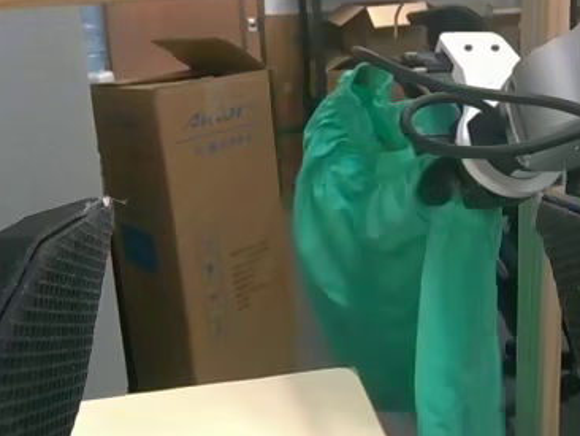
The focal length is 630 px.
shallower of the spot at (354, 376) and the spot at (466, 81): the spot at (466, 81)
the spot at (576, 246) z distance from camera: 3.7 inches
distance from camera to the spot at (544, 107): 11.6 inches
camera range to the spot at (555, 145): 11.1 inches
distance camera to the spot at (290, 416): 16.6 inches
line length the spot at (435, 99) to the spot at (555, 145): 3.0 inches
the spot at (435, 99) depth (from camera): 13.3 inches
